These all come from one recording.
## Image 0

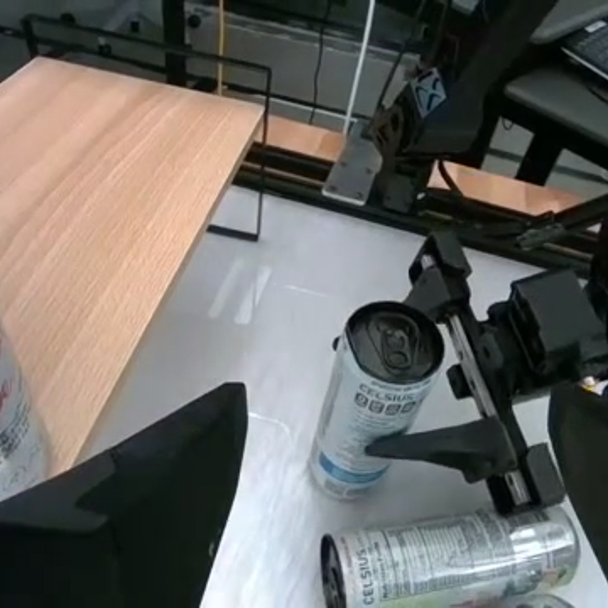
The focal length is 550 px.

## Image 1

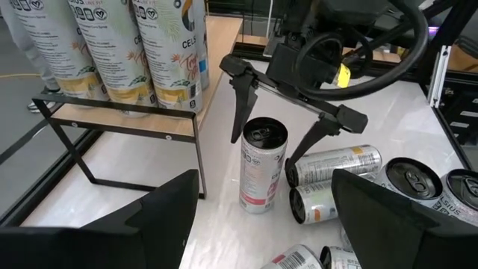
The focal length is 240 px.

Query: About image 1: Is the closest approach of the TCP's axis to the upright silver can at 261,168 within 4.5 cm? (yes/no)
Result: No
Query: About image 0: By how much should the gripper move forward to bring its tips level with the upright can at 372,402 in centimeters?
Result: Roughly 16.5 cm.
